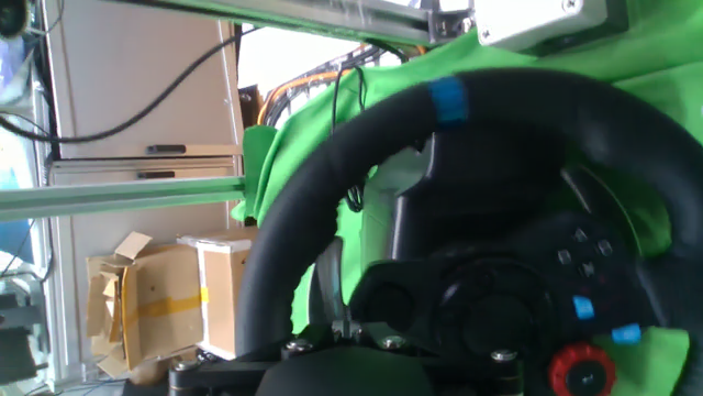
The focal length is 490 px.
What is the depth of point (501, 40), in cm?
34.3
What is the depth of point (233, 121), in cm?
206.1
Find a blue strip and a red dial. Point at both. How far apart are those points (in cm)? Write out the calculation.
Blue strip: pixel (447, 99), depth: about 23.5 cm
Red dial: pixel (580, 364), depth: about 26.3 cm
Gap across the image: about 15.4 cm
Depth gap = 26.3 - 23.5 = 2.8 cm
Straight-line distance = sqrt(gap across the image^2 + depth gap^2) = sqrt(15.4^2 + 2.8^2) = 15.7 cm
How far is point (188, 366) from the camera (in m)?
0.120
